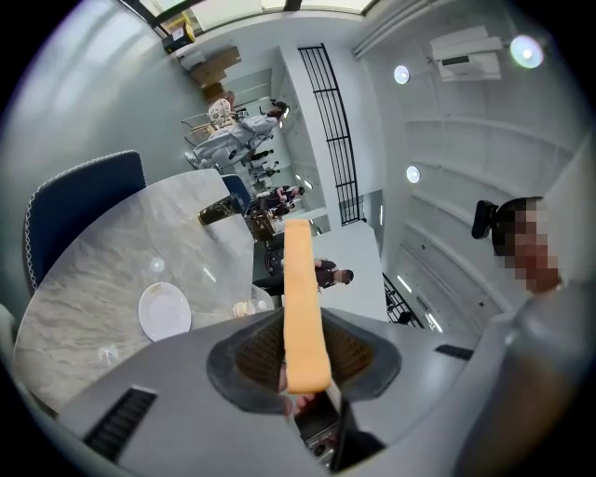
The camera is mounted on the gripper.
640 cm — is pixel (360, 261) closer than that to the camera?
yes
